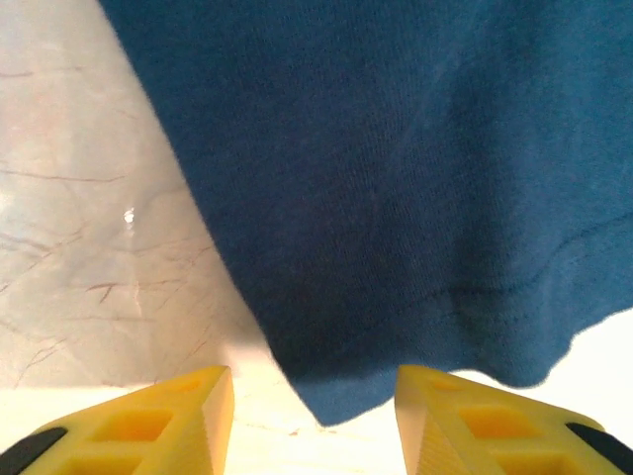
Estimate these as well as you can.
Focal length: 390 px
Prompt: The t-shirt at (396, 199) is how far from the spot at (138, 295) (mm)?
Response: roughly 58 mm

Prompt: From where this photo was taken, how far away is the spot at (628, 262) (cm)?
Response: I'd estimate 9.5 cm.

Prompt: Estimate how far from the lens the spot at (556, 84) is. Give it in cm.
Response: Close to 7.4 cm.

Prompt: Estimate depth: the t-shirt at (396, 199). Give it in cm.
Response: Looks like 8.0 cm.

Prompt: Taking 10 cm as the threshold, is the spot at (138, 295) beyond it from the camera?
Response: no

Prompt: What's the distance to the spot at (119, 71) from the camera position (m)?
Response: Depth: 0.064 m.

